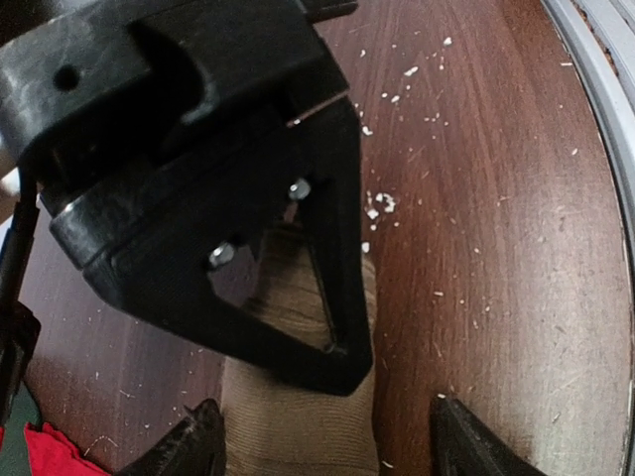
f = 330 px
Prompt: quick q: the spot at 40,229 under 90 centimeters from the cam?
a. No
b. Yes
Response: b. Yes

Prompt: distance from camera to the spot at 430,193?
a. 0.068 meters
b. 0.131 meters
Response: b. 0.131 meters

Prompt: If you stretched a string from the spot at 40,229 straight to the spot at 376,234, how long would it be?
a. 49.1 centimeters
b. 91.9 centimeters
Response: a. 49.1 centimeters

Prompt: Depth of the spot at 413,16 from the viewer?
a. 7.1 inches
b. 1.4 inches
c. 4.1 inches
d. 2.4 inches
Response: a. 7.1 inches

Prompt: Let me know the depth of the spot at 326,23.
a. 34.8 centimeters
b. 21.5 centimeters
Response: b. 21.5 centimeters

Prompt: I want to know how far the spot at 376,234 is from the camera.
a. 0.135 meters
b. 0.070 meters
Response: a. 0.135 meters

